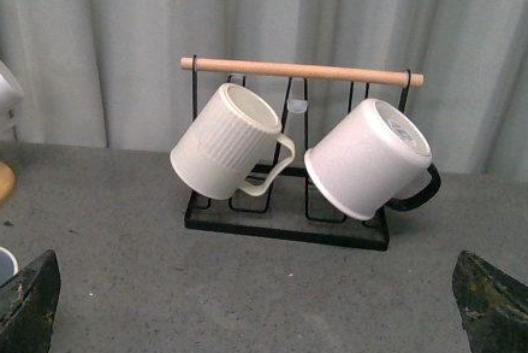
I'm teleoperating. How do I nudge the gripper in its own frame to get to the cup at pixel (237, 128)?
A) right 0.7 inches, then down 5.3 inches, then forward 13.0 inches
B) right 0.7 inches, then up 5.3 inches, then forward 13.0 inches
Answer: A)
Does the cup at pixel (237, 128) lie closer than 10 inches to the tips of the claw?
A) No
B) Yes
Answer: A)
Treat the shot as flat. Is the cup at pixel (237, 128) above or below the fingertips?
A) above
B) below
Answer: A)
